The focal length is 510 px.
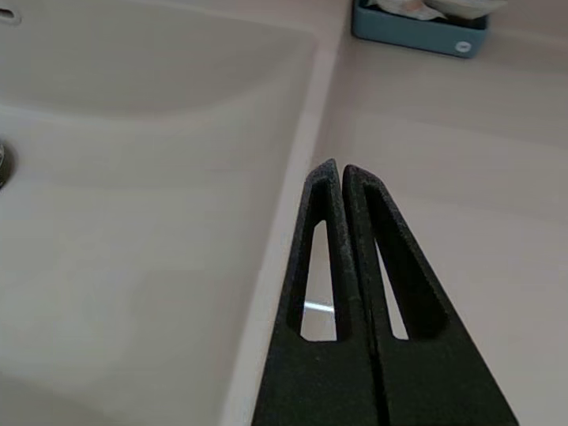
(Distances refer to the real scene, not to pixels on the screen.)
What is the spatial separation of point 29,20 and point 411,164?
0.339 meters

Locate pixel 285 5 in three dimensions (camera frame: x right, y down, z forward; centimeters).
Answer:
(0.1, -16.3, 39.7)

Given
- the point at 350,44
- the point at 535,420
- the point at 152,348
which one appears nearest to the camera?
the point at 535,420

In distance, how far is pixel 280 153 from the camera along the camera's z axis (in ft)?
1.171

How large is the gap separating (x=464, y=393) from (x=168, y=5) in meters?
0.393

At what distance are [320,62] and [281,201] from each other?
122mm

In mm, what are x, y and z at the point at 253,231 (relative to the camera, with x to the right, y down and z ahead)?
(-21, 13, 355)

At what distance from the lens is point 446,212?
1.244ft

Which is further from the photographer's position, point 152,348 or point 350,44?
point 350,44

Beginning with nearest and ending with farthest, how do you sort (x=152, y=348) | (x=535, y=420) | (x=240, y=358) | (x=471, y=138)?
1. (x=240, y=358)
2. (x=535, y=420)
3. (x=152, y=348)
4. (x=471, y=138)

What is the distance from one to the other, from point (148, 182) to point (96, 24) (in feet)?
0.446

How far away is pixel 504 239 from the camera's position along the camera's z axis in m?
0.369

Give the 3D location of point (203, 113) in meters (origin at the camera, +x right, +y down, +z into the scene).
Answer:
(-0.071, -0.088, 0.450)

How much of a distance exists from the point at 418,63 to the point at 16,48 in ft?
1.165

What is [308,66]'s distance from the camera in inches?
15.05

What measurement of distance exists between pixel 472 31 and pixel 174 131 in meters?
0.272

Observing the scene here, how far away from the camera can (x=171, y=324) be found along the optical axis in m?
0.370

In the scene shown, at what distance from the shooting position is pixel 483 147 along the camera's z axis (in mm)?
406

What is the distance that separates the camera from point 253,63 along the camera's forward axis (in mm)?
412

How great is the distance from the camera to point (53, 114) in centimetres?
48.4

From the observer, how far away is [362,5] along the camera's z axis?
431mm

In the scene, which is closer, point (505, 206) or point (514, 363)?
point (514, 363)

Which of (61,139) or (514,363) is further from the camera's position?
(61,139)
